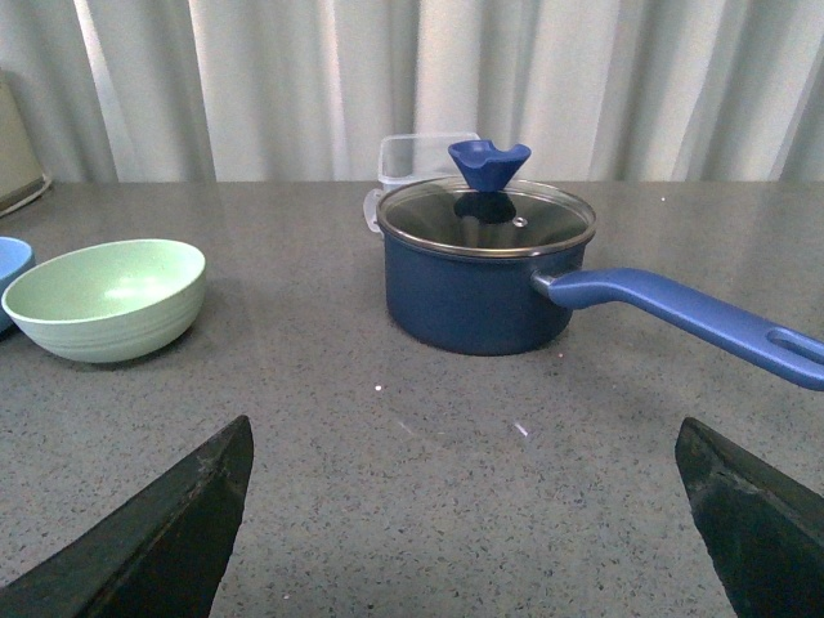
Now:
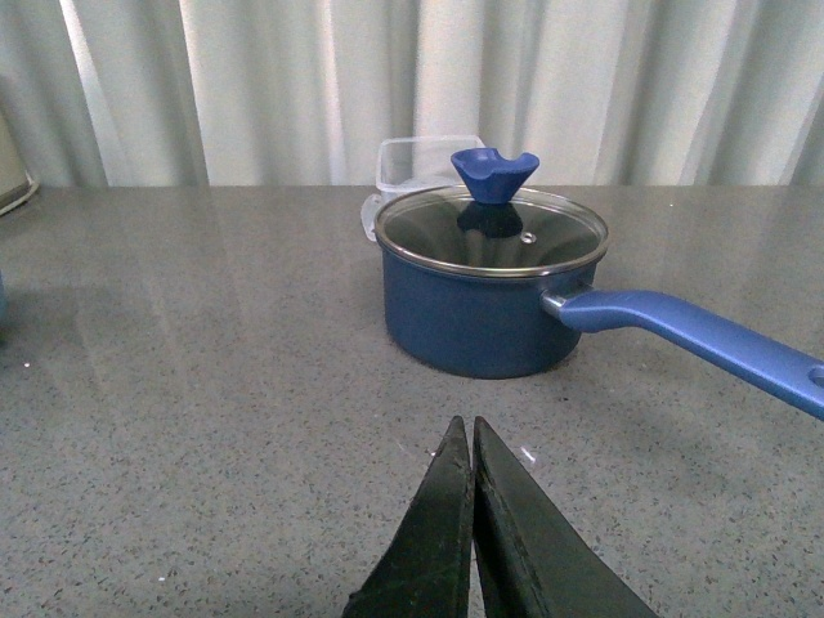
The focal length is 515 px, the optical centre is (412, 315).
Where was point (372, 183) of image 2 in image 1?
[374, 178]
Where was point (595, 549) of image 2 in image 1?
[579, 501]
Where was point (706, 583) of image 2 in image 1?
[678, 530]
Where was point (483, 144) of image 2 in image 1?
[479, 138]
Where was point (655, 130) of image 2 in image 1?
[648, 128]
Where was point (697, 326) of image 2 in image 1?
[671, 297]
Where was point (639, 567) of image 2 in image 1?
[618, 516]
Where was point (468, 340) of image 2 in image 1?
[463, 318]
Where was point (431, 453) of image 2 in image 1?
[429, 420]
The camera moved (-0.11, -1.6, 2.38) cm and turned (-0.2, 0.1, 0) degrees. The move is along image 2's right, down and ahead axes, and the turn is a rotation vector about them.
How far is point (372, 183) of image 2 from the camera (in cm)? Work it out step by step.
Same point in image 1: (374, 178)
Lens distortion: small
With the camera's turn undone = (374, 178) rotated by (0.2, -0.1, 0) degrees = (373, 176)
Disparity in y = 176 − 183 = -7 px, too small to triangulate
Estimated depth ≈ 75.4 cm
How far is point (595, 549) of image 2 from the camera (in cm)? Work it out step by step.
Same point in image 1: (579, 501)
Lens distortion: small
With the camera's turn undone = (579, 501) rotated by (0.2, -0.1, 0) degrees = (578, 499)
Disparity in y = 499 − 549 = -50 px
Pixels from centre = 499 − 315 = 184 px
Depth = (focal length × move down − pixels from centre × move ahead) ÷ disparity = (515 × (-1.6) − 184 × 2.38) ÷ (-50) = (-824 − 437.92) ÷ (-50) = -1261.92 ÷ (-50) = 25.2 cm
